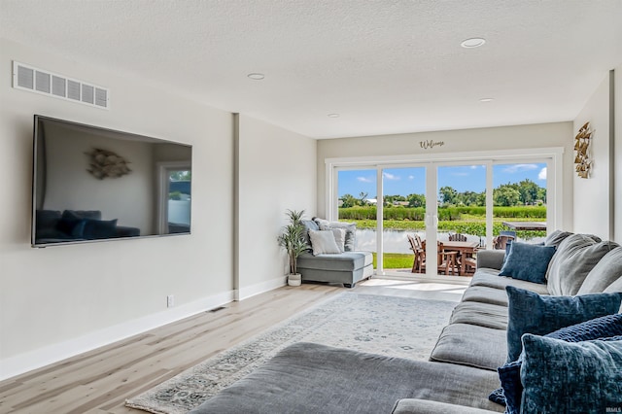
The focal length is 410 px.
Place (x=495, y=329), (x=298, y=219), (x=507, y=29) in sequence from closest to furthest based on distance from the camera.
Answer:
(x=495, y=329)
(x=507, y=29)
(x=298, y=219)

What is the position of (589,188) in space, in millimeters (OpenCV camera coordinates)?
(3135, -213, 4672)

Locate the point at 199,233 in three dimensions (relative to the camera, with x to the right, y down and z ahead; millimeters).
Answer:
(-1299, 312, 4844)

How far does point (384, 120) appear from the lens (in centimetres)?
591

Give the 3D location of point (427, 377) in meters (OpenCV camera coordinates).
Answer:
(0.46, 0.68, 1.65)

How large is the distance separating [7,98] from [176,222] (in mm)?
1825

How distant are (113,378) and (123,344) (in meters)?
0.76

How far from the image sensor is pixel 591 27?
2.80m

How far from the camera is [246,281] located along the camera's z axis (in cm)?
555

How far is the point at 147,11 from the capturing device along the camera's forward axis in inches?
101

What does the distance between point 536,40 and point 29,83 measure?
12.4ft

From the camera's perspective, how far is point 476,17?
264cm

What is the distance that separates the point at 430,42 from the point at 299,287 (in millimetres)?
4202

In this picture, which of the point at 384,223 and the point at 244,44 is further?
the point at 384,223

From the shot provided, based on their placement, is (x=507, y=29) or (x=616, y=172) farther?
(x=616, y=172)

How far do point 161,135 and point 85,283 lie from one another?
1.64 meters

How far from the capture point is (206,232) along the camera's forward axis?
4.95 metres

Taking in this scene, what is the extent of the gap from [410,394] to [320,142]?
644 cm

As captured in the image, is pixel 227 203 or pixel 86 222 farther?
pixel 227 203

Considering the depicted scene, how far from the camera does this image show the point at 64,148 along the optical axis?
3199mm

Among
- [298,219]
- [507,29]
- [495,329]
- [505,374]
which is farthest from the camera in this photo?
[298,219]

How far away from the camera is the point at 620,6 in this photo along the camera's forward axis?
2.49 m

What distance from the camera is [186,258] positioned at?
15.1 ft
